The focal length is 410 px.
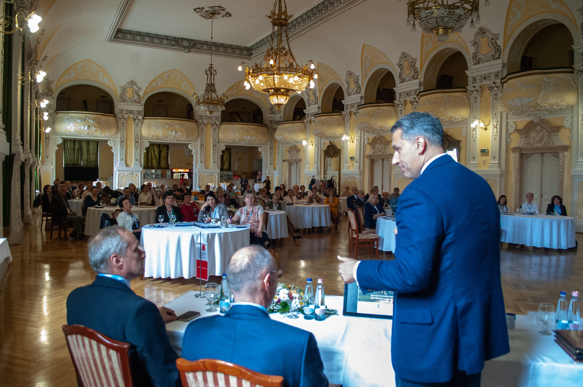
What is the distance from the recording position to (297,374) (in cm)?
137

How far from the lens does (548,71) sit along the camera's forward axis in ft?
34.8

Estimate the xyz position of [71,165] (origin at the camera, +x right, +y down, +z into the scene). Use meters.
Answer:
(-12.11, -1.54, 22.38)

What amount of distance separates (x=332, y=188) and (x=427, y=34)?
5.93m

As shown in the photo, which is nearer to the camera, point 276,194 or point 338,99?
point 276,194

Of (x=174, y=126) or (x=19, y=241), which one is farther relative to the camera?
(x=174, y=126)

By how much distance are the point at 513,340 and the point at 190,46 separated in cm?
1918

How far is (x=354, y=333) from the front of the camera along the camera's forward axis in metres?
2.17

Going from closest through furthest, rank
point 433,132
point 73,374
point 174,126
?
point 433,132 < point 73,374 < point 174,126

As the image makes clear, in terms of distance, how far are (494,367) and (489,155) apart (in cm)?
1213

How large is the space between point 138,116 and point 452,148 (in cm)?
1465

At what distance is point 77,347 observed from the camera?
5.66ft

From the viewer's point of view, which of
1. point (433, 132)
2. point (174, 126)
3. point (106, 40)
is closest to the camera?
point (433, 132)

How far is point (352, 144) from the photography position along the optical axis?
17.8 meters

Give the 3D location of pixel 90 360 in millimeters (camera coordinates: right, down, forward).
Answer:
(-848, 703, 1713)

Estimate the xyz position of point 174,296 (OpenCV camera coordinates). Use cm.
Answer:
(-149, 132, 518)

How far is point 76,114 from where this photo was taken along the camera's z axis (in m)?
18.6

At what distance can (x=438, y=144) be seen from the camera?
5.03 ft

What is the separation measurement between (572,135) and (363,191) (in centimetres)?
580

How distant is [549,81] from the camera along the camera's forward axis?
34.8 feet

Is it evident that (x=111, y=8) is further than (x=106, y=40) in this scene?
No

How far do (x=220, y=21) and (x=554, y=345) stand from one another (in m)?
16.1

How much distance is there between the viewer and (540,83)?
420 inches
